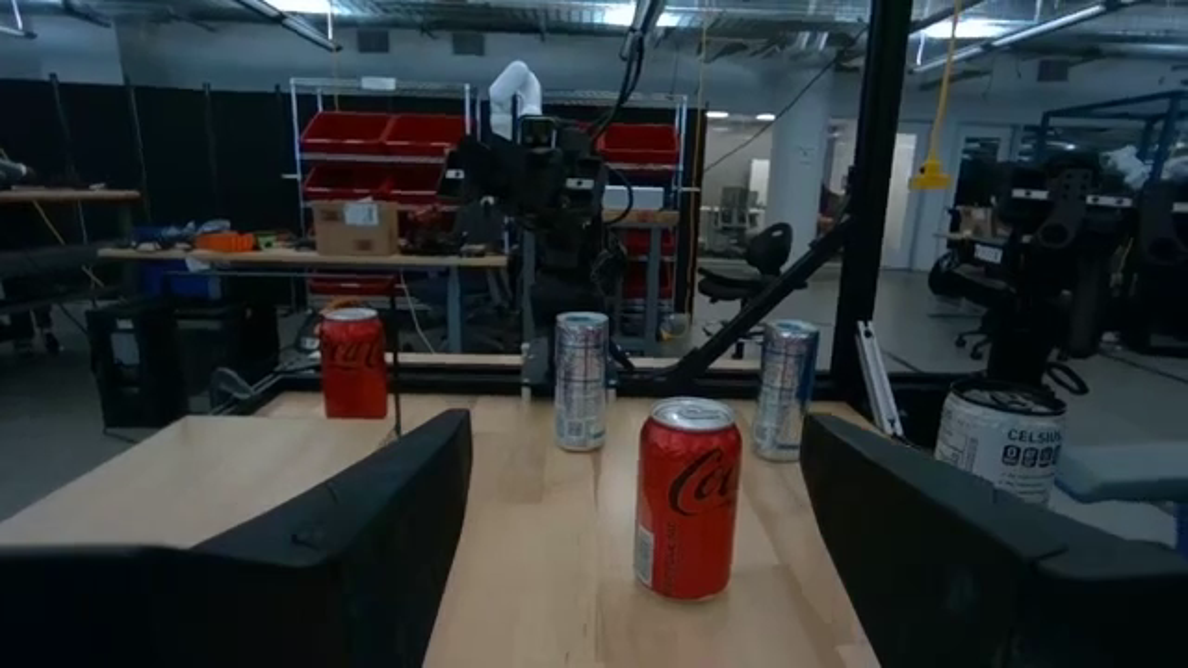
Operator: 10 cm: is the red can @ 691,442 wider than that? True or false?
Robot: False
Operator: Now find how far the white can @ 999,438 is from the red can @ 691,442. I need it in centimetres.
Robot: The estimated distance from the white can @ 999,438 to the red can @ 691,442 is 16.4 cm.
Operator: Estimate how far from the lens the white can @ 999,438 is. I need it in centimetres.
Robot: The distance from the camera to the white can @ 999,438 is 31.7 cm.
